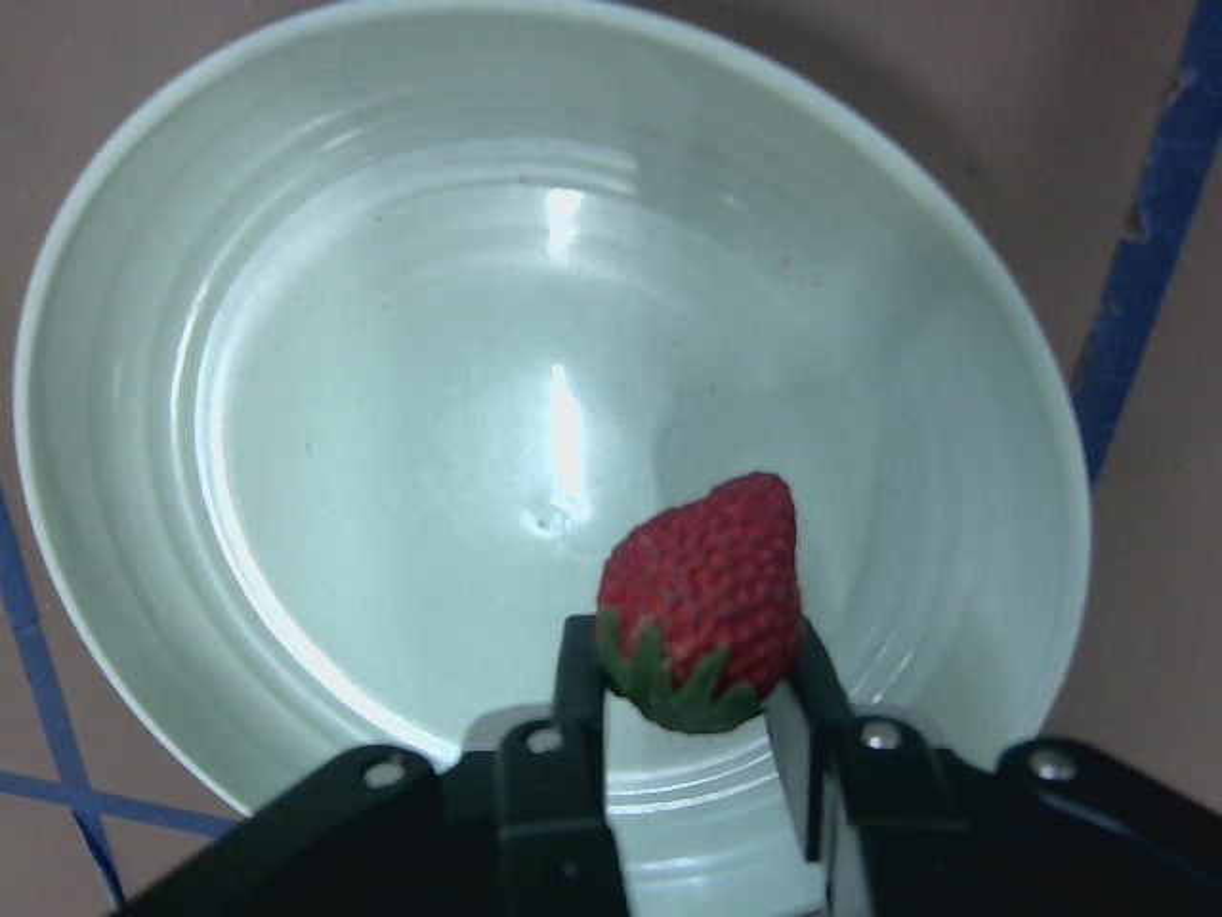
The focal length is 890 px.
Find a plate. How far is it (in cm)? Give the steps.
Position in the image: (426, 295)
Edges: (18, 426), (1050, 357)
Span in pixels = sqrt((1050 - 18)^2 + (426 - 357)^2) = 1034 px
Physical span ≈ 19.1 cm
Depth = focal length * physical span / span in pixels = 890 * 19.1 / 1034 = 16.4 cm
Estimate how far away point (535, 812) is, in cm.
9.3
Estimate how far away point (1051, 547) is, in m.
0.150
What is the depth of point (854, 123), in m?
0.129
